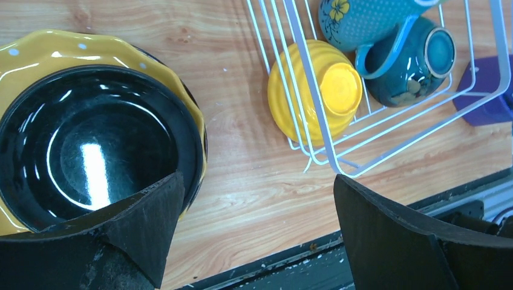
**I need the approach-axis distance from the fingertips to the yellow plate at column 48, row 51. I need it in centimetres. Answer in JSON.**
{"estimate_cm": 10.9}

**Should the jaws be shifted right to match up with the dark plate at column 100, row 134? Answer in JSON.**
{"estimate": false}

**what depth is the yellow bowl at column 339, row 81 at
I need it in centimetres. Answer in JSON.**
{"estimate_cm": 27.3}

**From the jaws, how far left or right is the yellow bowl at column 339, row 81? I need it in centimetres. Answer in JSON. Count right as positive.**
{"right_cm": 8.2}

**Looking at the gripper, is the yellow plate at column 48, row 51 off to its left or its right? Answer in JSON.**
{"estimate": "left"}

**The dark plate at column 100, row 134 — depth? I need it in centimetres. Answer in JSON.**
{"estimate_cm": 22.4}

